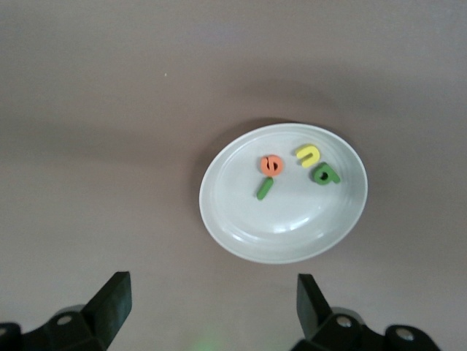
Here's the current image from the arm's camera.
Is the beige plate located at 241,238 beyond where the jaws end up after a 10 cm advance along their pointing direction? Yep.
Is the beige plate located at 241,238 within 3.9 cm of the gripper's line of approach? Nope.
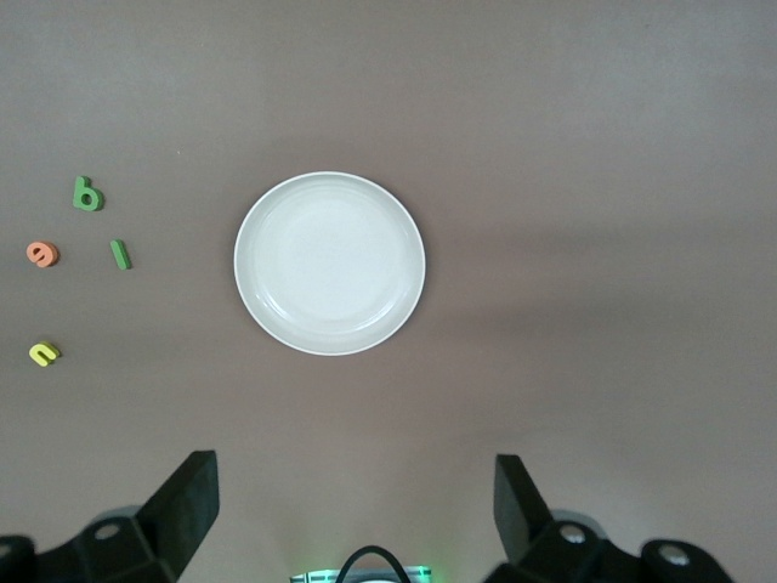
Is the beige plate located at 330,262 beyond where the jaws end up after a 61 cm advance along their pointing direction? Nope.
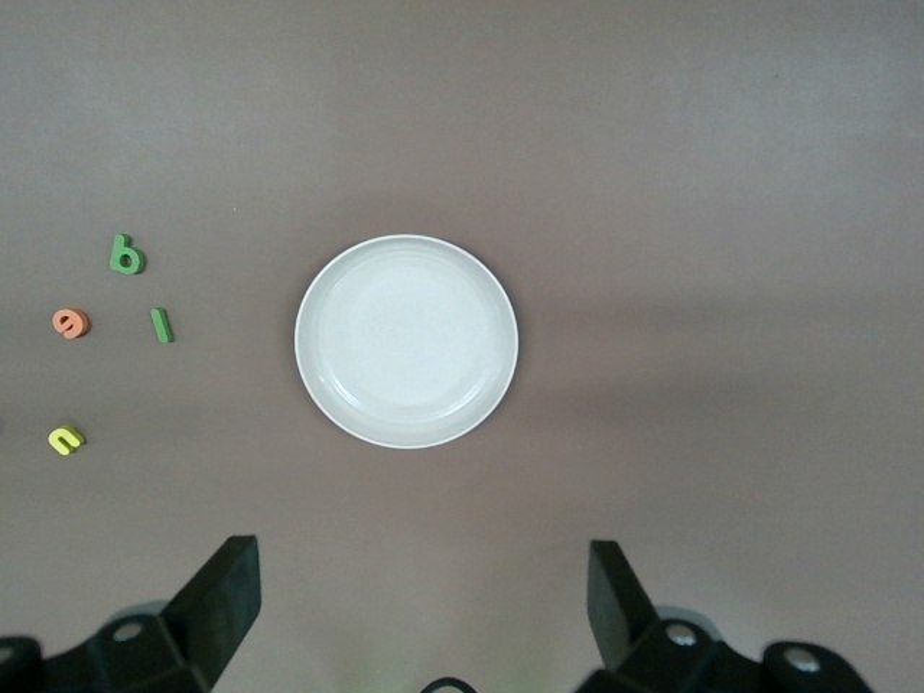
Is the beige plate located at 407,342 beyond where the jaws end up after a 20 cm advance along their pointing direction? Yep.
